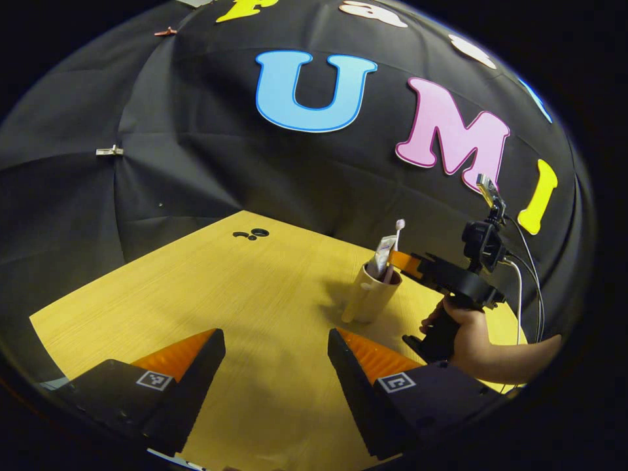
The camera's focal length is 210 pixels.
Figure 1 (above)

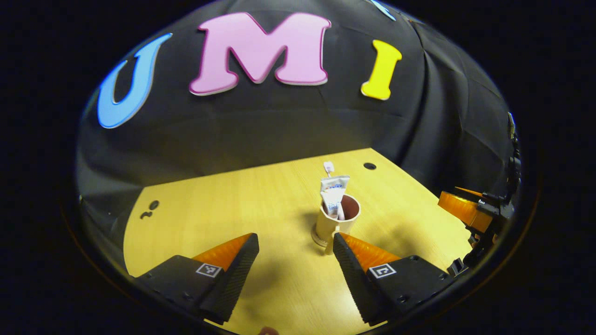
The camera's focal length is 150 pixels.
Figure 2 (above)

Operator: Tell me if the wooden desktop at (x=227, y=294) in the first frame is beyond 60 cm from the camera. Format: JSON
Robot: {"value": false}
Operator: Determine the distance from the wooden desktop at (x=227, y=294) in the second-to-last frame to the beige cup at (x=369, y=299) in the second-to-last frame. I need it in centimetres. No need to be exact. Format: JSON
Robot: {"value_cm": 24}
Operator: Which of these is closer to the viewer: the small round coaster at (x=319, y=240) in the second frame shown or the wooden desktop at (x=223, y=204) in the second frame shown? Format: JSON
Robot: {"value": "small round coaster"}
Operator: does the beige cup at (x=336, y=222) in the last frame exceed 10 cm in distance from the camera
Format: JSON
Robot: {"value": true}
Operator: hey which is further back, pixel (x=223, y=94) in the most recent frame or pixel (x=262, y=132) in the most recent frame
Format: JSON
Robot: {"value": "pixel (x=262, y=132) in the most recent frame"}
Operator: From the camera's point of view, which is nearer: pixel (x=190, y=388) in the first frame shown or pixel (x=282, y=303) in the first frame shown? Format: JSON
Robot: {"value": "pixel (x=190, y=388) in the first frame shown"}
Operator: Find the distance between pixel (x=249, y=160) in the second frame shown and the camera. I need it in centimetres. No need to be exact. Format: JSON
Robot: {"value_cm": 49}
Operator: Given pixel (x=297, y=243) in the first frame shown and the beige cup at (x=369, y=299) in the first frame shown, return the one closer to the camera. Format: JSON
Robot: {"value": "beige cup at (x=369, y=299) in the first frame shown"}
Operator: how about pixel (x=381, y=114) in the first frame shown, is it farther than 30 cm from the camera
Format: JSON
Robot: {"value": true}
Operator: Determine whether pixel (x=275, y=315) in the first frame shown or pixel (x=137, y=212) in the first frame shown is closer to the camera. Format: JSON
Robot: {"value": "pixel (x=275, y=315) in the first frame shown"}
